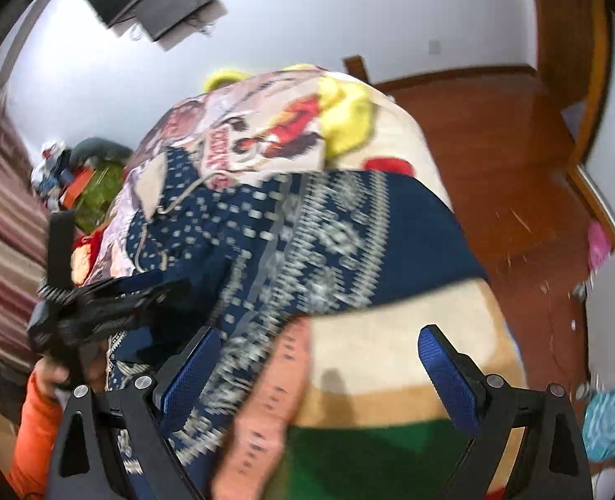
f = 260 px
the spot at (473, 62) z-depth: 1.07m
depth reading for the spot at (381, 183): 0.26m
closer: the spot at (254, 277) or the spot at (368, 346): The spot at (368, 346)
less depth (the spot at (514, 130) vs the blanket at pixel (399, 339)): The blanket at pixel (399, 339)
